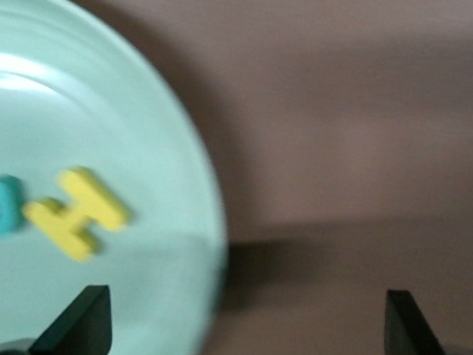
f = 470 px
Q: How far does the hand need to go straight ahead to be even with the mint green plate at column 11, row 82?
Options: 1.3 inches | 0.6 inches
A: 1.3 inches
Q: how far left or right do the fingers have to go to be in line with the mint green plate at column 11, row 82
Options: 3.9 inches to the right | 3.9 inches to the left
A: 3.9 inches to the left
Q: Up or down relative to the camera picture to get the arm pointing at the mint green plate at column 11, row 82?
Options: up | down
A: up
